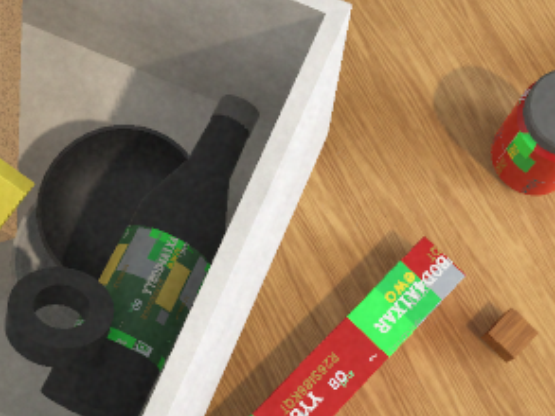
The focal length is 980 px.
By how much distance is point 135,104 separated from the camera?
775mm

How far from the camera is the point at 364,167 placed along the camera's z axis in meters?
0.768

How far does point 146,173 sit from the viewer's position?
71.9cm

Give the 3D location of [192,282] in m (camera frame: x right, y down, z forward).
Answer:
(-0.054, 0.047, 0.625)

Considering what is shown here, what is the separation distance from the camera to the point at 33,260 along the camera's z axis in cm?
72.3

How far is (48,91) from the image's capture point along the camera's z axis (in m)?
0.777

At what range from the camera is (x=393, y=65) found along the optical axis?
2.595 ft

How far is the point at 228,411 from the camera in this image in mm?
716

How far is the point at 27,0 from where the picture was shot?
74.4 centimetres

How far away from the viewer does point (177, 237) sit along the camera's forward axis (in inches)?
24.45
